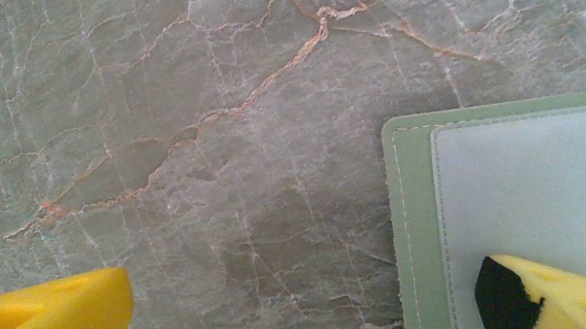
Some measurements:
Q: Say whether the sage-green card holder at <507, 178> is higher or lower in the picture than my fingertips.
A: The sage-green card holder at <507, 178> is higher in the picture.
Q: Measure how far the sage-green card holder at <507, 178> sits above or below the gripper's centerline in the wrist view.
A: Roughly 2.1 centimetres up.
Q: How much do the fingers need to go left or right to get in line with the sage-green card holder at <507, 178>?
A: 5.1 centimetres to the right, roughly.
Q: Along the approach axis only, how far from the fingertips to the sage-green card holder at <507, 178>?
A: 1.3 centimetres forward.
